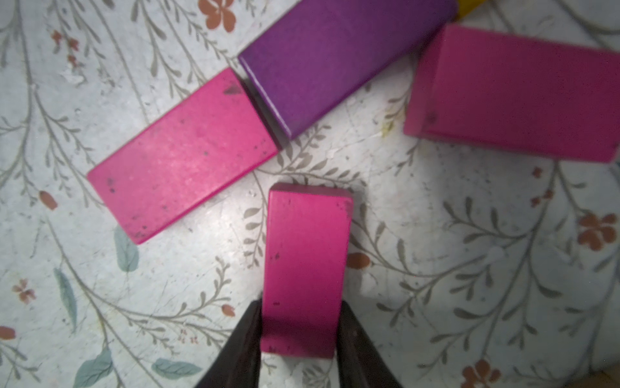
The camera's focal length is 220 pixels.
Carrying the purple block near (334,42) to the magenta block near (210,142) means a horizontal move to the left in the frame.
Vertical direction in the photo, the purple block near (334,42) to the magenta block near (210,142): down.
